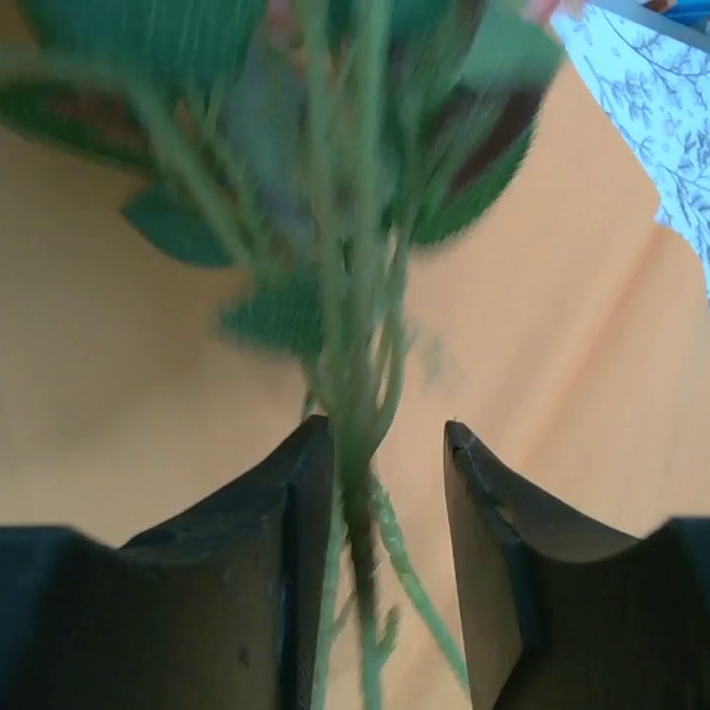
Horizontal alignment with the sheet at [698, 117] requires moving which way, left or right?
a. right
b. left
a
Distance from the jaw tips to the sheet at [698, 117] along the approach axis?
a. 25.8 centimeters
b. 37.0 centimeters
a
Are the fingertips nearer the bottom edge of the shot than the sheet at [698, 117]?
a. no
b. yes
b
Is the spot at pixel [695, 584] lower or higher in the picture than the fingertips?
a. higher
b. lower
b
